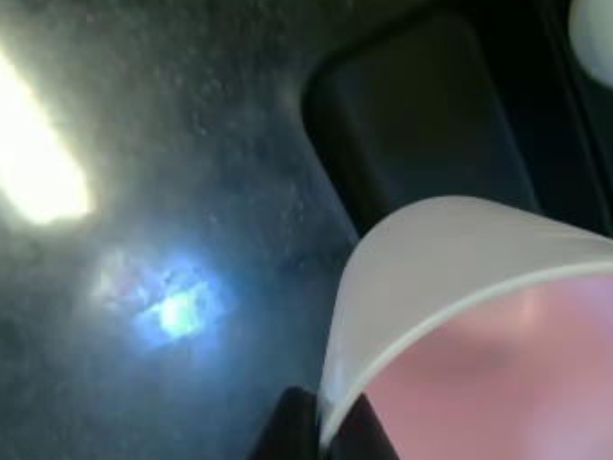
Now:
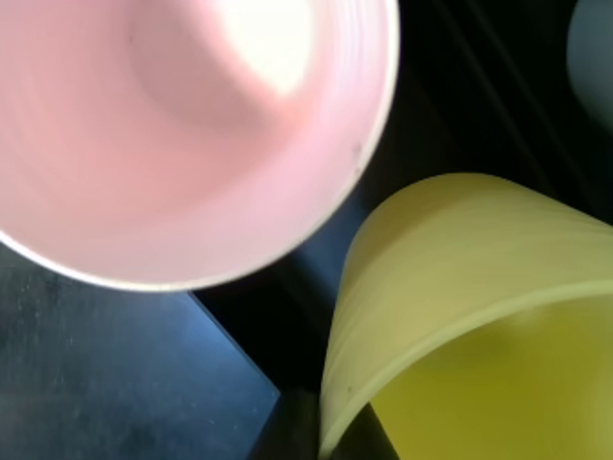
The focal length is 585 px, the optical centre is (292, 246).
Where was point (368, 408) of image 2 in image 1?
on the gripper
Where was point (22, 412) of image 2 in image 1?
[180, 388]
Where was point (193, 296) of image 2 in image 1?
hidden
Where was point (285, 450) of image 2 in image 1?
on the gripper
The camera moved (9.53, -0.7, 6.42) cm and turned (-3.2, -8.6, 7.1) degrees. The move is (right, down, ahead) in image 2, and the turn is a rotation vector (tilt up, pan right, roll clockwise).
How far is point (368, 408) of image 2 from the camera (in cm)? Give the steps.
Match in image 1: it moves with the camera, so can't triangulate
Depth ≈ 9.0 cm
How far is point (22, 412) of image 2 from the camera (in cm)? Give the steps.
Match in image 1: (180, 388)
Lens distortion: small
Corrected for the turn = (180, 388) rotated by (3.2, 8.6, -7.1) degrees = (286, 359)
Shift in x = 286 − 22 = 264 px
Pixels from centre = 286 − 292 = -6 px
Depth = (focal length × move right − pixels from centre × move ahead) / shift = (585 × 9.53 − (-6) × 6.42) / 264 = (5575.05 − (-38.52)) / 264 = 5613.57 / 264 = 21.3 cm
